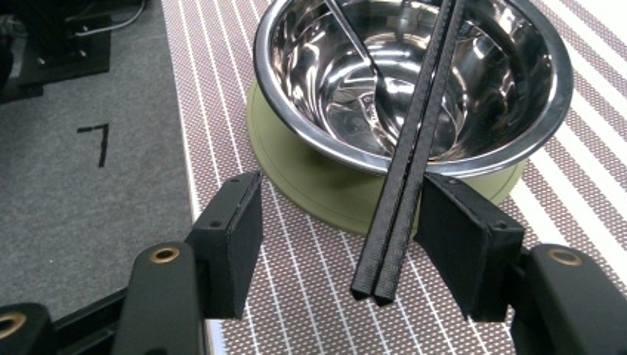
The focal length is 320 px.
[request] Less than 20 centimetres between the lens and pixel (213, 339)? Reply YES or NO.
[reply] YES
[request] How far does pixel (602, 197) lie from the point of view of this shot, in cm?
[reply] 16.3 centimetres
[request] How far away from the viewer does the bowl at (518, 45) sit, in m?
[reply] 0.155 metres
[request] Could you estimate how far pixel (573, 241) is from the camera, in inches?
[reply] 6.0 inches
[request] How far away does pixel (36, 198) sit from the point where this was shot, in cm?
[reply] 91.5 centimetres
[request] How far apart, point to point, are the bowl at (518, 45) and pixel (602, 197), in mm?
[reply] 89 millimetres
